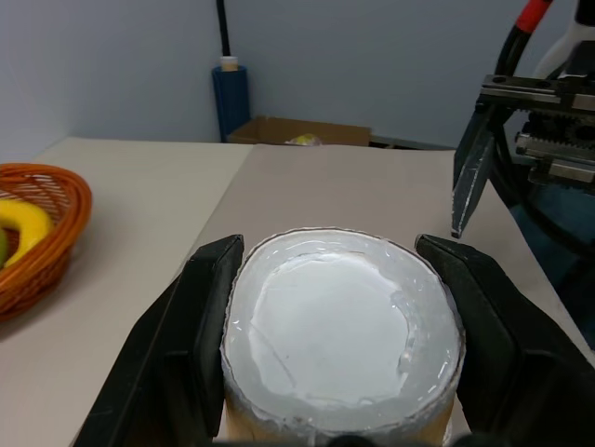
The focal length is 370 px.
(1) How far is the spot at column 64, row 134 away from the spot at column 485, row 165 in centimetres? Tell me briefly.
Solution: Close to 80.9 centimeters.
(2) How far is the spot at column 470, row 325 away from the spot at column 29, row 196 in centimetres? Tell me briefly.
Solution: Close to 52.6 centimeters.
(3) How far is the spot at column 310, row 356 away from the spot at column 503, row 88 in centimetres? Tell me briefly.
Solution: Close to 16.5 centimeters.
